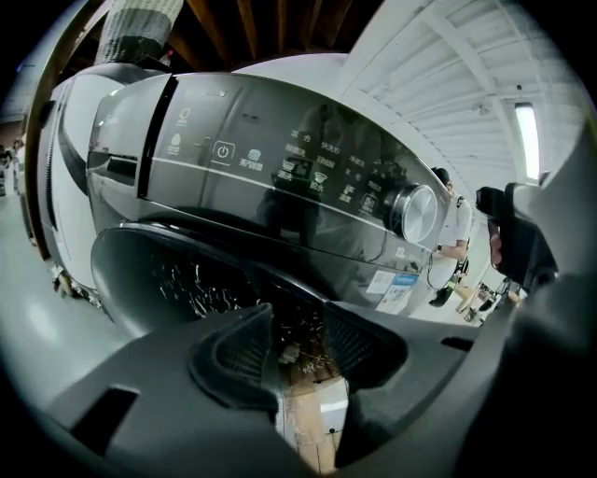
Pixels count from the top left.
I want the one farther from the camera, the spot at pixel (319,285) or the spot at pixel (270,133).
The spot at pixel (319,285)

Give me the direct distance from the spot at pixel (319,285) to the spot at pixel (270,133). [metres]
Roughly 0.153 m

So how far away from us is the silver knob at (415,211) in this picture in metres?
Roughly 0.117 m

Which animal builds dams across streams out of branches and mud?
The beaver

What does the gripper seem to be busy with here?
It seems to be operating or reaching toward a washing machine.

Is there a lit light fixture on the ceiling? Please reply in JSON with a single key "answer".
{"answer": "yes"}

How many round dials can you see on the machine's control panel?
There is one round dial on the panel.

